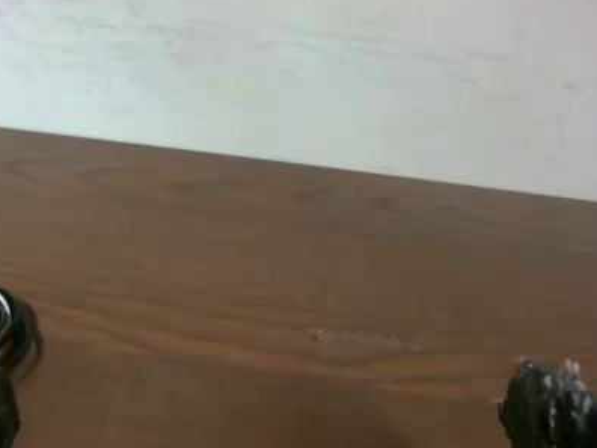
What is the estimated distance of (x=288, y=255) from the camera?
435 millimetres

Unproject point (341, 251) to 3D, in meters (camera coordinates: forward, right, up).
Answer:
(0.454, 0.038, -0.025)

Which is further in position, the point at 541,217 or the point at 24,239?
the point at 541,217

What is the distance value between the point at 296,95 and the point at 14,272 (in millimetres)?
358

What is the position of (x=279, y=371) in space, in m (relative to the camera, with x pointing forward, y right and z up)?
(0.317, -0.013, -0.096)

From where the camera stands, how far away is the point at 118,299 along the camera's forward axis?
0.35 m

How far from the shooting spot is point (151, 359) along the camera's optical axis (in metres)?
0.31

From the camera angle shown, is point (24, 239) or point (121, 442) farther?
point (24, 239)

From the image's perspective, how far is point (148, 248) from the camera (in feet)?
1.36

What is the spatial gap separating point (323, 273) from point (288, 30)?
282 mm

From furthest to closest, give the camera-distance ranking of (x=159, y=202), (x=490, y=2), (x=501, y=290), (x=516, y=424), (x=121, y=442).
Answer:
(x=490, y=2) > (x=159, y=202) > (x=501, y=290) > (x=121, y=442) > (x=516, y=424)

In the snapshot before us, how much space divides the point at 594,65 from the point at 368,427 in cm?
47.3

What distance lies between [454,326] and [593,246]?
0.772 feet

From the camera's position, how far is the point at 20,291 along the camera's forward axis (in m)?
0.34

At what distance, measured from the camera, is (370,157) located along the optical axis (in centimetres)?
61.0

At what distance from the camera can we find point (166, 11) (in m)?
0.53

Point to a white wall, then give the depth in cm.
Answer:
[270, 59], 55.6 cm

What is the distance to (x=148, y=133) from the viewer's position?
60.3cm
